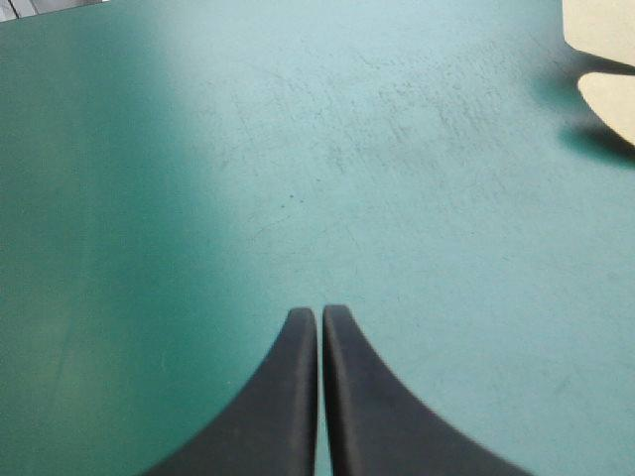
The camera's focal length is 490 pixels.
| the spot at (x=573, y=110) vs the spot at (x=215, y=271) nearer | The spot at (x=215, y=271) |
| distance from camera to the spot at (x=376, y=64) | 52 cm |
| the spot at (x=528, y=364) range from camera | 31 cm |
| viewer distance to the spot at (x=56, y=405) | 31 cm |
